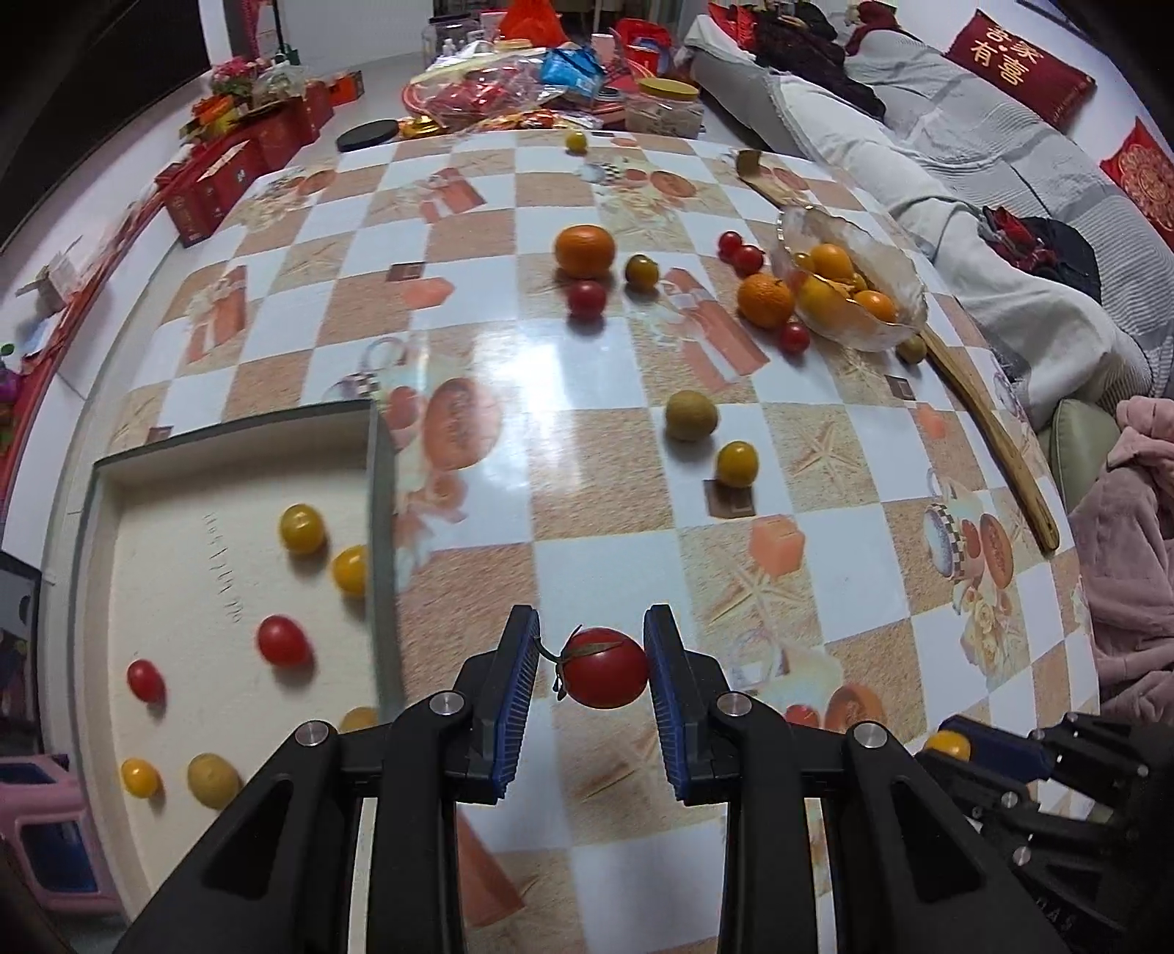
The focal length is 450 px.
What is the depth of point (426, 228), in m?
0.279
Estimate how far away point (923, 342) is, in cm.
25.6
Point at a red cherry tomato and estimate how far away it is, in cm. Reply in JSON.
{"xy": [607, 666], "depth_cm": 11.1}
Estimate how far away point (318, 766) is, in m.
0.057
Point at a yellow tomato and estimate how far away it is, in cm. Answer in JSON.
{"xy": [736, 464], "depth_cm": 20.0}
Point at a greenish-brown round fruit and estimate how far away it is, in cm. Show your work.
Position in the image: (690, 415)
Opposite edges: (664, 416), (718, 416)
Apparent size = 718 − 664 = 54 px
Actual size ≈ 2.6 cm
Distance = focal length × actual size / apparent size = 450 × 2.6 / 54 = 21.7 cm
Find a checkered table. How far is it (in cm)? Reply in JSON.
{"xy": [514, 412], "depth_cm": 22.0}
